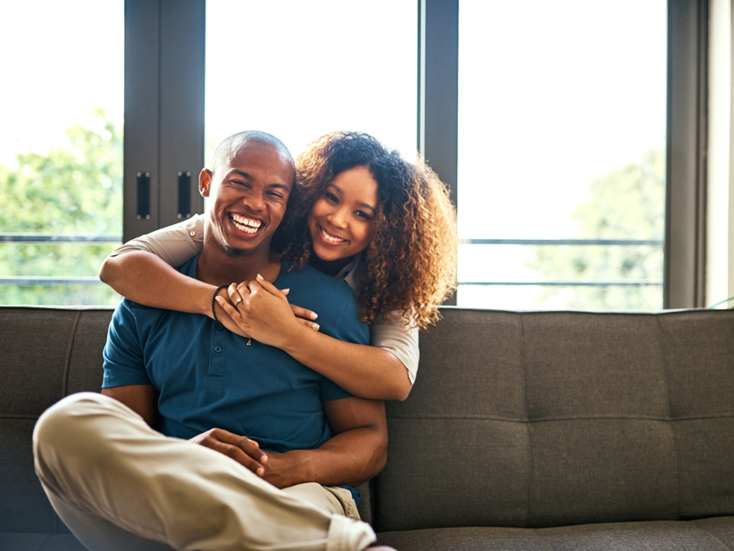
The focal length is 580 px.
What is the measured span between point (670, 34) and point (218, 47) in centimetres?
180

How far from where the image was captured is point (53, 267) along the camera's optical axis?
7.66ft

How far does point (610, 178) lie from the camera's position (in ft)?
7.99

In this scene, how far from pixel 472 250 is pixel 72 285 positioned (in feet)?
5.44

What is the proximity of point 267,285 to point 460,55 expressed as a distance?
1583mm

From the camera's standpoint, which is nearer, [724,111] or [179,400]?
[179,400]

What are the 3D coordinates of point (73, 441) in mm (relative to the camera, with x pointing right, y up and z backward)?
(-405, -228, -798)

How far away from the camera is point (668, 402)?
1.44 meters

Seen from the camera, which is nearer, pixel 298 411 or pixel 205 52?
pixel 298 411

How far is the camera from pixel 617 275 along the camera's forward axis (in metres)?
2.49

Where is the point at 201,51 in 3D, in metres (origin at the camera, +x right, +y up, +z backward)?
(-0.63, 0.85, -2.19)

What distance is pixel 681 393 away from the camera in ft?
4.74

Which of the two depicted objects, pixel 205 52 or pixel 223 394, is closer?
pixel 223 394

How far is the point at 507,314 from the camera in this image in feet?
4.99

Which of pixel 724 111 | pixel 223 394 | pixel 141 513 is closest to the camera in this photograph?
pixel 141 513

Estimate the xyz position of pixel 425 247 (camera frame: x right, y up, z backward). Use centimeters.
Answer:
(14, 7, -142)

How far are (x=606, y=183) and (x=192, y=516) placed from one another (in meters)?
2.19

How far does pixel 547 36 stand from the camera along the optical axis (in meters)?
2.42

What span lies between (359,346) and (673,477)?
824mm

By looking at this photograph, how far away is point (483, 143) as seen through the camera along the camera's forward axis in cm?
239

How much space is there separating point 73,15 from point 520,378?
217cm

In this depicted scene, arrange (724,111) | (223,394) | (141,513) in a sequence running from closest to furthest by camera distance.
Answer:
(141,513)
(223,394)
(724,111)

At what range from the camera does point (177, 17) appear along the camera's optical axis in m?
2.19
